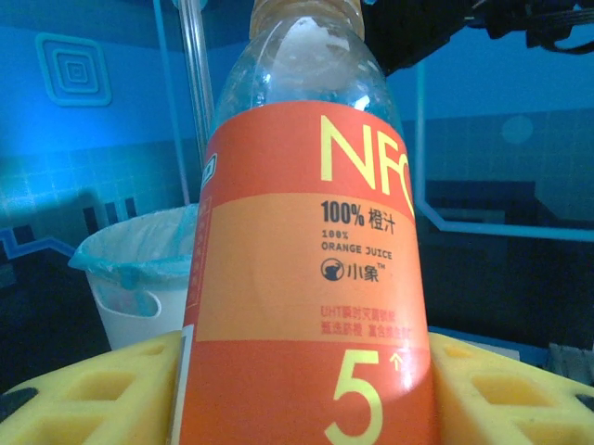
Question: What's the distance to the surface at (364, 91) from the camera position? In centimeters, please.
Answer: about 8.8 cm

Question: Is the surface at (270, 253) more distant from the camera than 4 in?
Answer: no

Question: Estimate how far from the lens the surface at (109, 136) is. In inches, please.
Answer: about 27.2 in

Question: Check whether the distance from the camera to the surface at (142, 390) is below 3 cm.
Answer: no

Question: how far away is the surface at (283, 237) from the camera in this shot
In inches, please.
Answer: about 2.7 in

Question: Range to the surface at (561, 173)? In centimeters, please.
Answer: about 56.6 cm

